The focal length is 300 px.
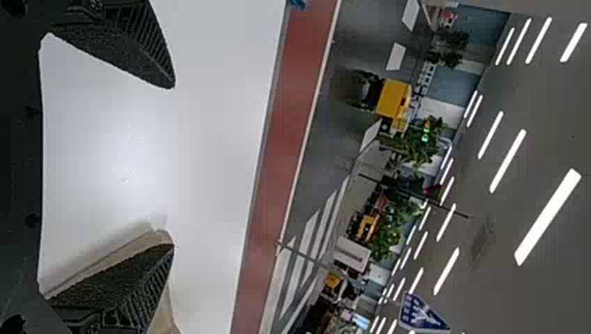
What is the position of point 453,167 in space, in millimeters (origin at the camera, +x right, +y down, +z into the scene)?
(5829, 71, 11085)

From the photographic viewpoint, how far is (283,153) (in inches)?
114.21

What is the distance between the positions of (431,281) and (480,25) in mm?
11267

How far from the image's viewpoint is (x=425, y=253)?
9.532m

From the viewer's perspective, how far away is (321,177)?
4.664 m

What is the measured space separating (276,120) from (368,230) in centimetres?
769.1

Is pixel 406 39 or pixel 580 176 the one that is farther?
pixel 406 39

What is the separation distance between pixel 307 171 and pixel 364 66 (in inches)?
76.67

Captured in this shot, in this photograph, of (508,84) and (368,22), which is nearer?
(368,22)

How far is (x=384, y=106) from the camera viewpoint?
15.106 ft

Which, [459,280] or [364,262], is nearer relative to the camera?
[459,280]

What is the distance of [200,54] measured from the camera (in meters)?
0.345

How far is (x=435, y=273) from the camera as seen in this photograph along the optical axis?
7.479 m

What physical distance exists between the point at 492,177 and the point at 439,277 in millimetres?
2601

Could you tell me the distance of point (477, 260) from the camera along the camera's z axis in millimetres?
5081

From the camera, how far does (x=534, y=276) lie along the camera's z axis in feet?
10.613

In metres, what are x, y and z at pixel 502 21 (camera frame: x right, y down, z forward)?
(8.573, -5.993, 12.381)

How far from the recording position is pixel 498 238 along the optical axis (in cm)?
460.7

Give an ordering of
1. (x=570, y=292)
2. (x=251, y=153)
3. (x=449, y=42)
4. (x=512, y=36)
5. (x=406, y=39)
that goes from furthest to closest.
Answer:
1. (x=449, y=42)
2. (x=512, y=36)
3. (x=406, y=39)
4. (x=570, y=292)
5. (x=251, y=153)

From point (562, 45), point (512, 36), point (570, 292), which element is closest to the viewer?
point (570, 292)

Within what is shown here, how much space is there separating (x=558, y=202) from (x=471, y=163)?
5.708 m

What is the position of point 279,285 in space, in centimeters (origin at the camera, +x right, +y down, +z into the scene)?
(-25.1, 187.3, 468.1)

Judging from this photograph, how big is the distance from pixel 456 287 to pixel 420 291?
10.344ft
